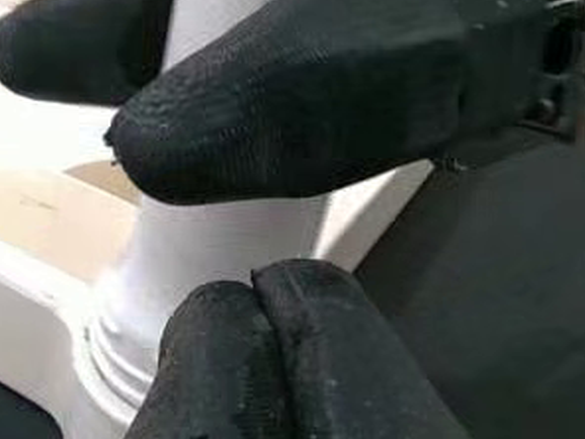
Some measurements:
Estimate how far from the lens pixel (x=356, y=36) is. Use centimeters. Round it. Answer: Around 11 cm.
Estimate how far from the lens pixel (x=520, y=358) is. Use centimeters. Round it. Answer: Around 28 cm.
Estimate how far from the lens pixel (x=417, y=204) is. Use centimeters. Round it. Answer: Around 37 cm.
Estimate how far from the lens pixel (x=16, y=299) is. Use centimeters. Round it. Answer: Around 18 cm.
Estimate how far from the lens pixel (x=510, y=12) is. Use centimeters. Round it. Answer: Around 13 cm.
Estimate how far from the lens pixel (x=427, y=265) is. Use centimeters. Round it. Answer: Around 33 cm.
